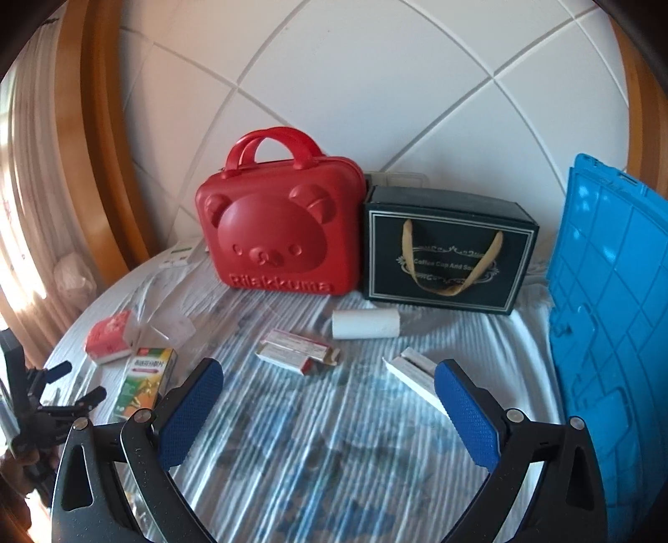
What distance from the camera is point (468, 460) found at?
0.687 feet

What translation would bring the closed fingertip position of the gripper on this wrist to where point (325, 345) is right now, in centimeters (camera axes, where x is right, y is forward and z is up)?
(-0.5, 22.9, -5.0)

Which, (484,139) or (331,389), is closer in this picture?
(331,389)

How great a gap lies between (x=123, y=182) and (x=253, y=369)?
0.727 metres

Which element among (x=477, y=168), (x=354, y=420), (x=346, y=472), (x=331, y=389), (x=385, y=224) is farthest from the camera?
(x=477, y=168)

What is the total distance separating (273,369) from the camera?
35.1 cm

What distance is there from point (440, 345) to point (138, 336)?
54.5 centimetres

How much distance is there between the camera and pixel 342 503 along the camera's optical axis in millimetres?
194

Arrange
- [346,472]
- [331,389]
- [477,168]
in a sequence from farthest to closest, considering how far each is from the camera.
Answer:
[477,168] > [331,389] > [346,472]

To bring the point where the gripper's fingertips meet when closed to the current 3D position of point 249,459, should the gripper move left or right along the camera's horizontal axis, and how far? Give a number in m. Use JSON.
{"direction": "left", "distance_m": 0.093}

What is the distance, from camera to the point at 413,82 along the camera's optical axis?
0.391 m

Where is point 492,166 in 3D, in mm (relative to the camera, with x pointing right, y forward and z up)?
(369, 449, 263)

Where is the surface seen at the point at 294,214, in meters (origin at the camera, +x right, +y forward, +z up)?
(-0.049, 0.357, 0.099)

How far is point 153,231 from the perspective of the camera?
2.436 feet

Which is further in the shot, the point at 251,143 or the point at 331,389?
the point at 251,143

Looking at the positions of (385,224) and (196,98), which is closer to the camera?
(385,224)

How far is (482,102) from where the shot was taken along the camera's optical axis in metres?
0.371

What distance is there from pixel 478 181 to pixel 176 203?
0.864m

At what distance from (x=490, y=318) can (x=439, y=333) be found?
0.110 meters

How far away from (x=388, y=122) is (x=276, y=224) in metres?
0.342

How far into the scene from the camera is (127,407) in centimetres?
26.5

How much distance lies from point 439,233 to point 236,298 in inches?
15.23

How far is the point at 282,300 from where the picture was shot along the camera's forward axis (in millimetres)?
475

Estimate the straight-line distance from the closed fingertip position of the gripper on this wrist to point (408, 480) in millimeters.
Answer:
206

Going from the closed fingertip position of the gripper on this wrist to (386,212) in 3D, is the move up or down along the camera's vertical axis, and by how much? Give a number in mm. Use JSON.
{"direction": "up", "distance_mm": 138}

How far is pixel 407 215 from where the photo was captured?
34.2 cm

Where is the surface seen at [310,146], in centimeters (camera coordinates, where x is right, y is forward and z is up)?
(-3.0, 38.3, 22.7)
